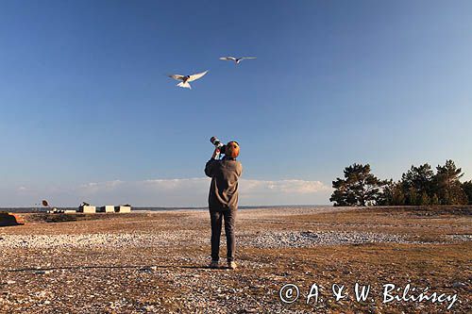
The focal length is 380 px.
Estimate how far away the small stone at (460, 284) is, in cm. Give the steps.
Opposite edges: (452, 284), (465, 284)
Real size ≈ 23.0 cm
Size in pixels = 465 − 452 = 13 px
Depth = focal length × real size ÷ size in pixels = 380 × 23.0 ÷ 13 = 672.3 cm
